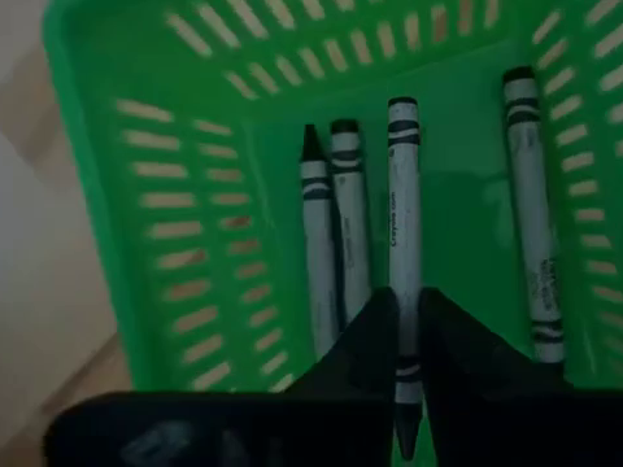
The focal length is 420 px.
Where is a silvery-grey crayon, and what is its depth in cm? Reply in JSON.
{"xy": [519, 82], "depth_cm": 11.2}
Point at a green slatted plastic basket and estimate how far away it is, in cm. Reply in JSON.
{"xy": [197, 78], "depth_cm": 10.7}
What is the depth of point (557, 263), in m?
0.118
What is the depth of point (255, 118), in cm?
12.9
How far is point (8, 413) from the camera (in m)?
0.154
